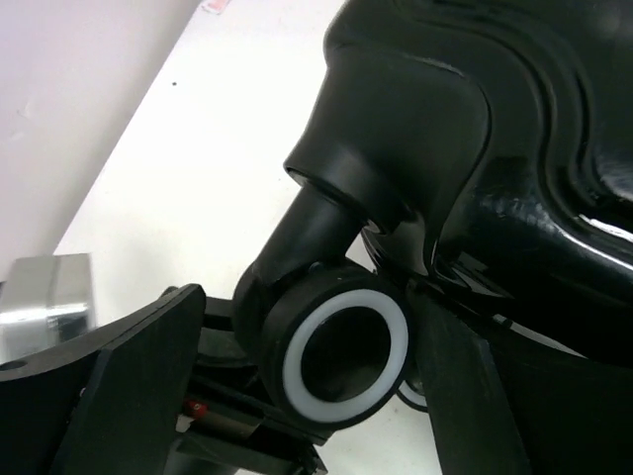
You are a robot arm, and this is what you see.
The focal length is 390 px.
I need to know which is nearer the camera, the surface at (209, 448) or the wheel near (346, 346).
That would be the wheel near (346, 346).
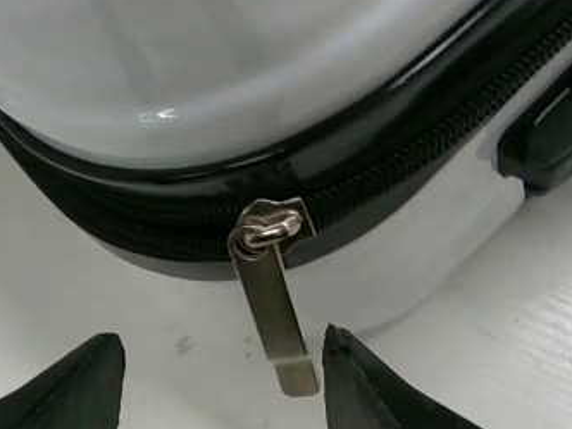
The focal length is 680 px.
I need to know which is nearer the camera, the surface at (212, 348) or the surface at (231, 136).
That would be the surface at (231, 136).
